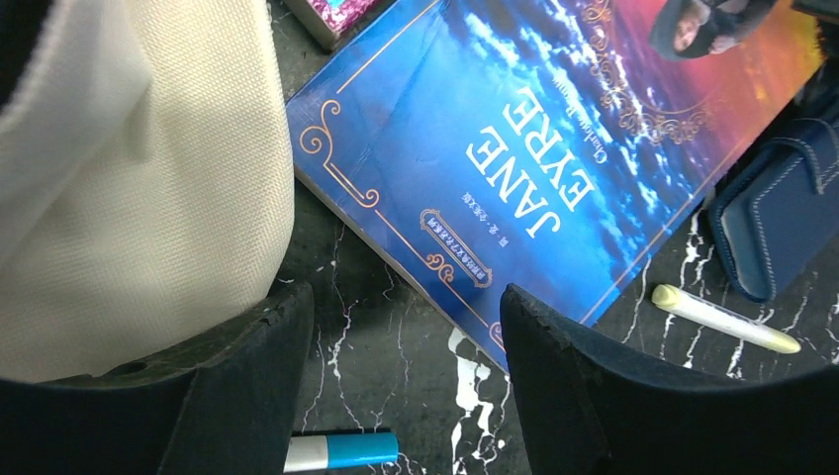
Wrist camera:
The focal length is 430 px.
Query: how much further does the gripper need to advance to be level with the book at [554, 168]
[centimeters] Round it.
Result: 4 centimeters.
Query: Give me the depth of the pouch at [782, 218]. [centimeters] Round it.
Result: 21 centimeters.
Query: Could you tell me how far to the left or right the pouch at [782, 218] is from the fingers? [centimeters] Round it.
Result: Right 19 centimeters.
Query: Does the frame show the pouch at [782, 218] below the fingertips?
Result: No.
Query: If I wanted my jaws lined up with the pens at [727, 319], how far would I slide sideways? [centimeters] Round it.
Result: Right 18 centimeters.
